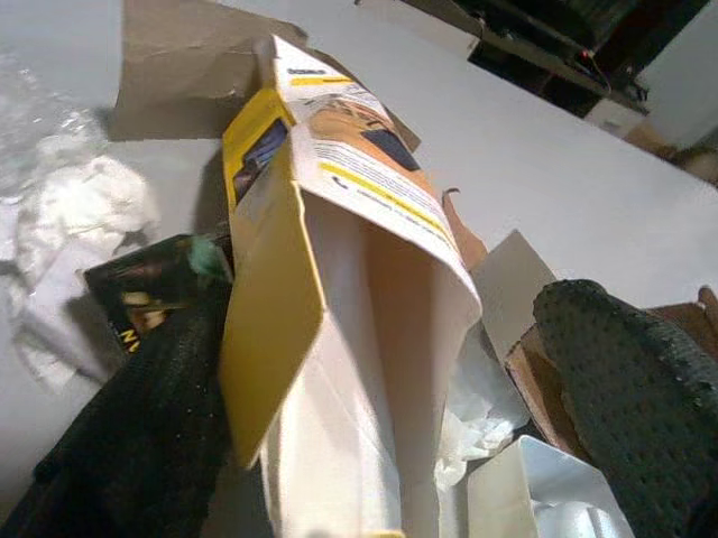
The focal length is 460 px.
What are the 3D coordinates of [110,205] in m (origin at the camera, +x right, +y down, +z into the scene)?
(-0.086, -0.021, 0.155)

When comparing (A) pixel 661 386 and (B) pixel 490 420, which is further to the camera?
(B) pixel 490 420

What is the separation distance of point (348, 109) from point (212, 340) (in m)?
0.103

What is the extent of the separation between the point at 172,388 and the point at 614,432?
0.070 m

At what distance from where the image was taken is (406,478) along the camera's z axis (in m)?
0.114

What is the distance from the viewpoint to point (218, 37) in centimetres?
19.3

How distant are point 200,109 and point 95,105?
0.046 metres

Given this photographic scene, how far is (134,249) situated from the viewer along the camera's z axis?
15.9cm

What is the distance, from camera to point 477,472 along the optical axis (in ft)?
0.523

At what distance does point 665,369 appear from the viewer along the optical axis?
67 mm

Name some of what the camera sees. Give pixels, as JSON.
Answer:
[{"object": "yellow-and-white carton", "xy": [338, 270]}]

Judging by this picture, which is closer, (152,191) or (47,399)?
(47,399)

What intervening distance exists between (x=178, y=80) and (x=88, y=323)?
0.111 meters

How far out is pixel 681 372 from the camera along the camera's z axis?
2.56 inches

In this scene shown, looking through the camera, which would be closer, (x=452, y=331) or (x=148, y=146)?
(x=452, y=331)

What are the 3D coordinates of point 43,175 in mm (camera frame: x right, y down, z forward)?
(-104, -30, 148)

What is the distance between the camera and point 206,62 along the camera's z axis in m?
0.192

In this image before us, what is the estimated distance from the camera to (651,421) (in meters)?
0.068
